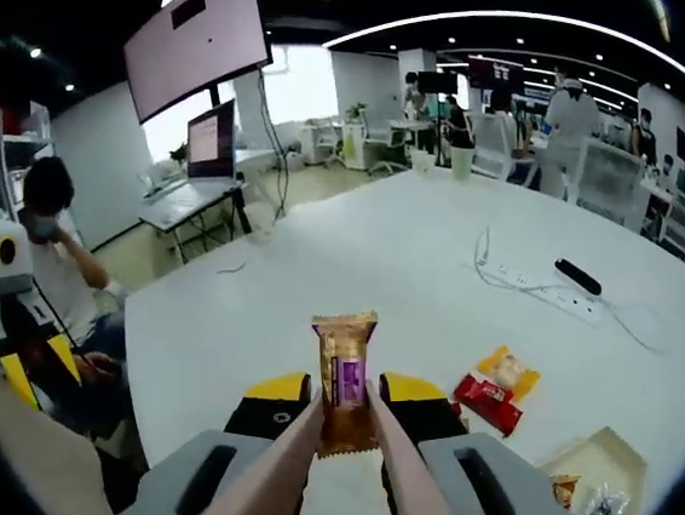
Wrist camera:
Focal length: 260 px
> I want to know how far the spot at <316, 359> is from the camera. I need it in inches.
Roughly 11.7 inches.
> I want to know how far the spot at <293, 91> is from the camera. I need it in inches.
Roughly 162.9 inches.
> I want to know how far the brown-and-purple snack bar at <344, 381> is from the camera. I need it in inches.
Roughly 4.6 inches.
